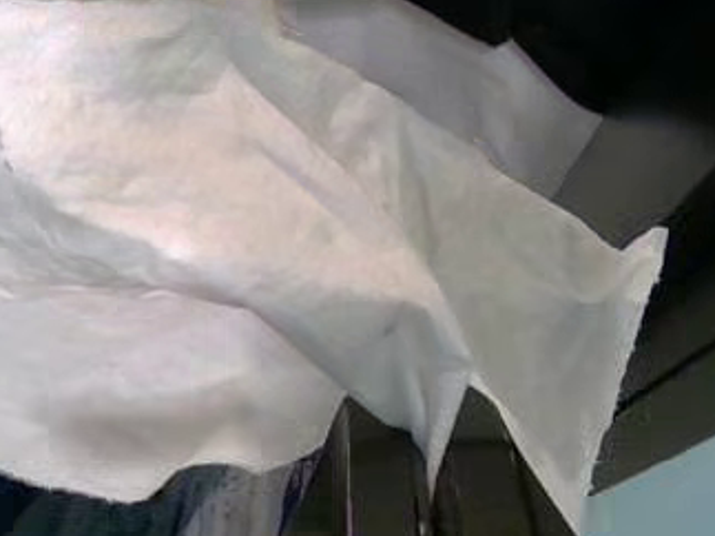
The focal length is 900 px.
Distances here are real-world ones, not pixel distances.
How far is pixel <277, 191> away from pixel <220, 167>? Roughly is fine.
~9 millimeters
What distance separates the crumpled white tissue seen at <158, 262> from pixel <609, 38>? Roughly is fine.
~365 millimeters
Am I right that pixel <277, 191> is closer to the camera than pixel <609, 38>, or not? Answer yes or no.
Yes
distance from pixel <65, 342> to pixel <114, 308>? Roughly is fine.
~11 millimeters
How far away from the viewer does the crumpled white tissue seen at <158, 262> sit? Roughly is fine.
~105 millimeters
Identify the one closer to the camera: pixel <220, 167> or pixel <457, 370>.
Pixel <457, 370>
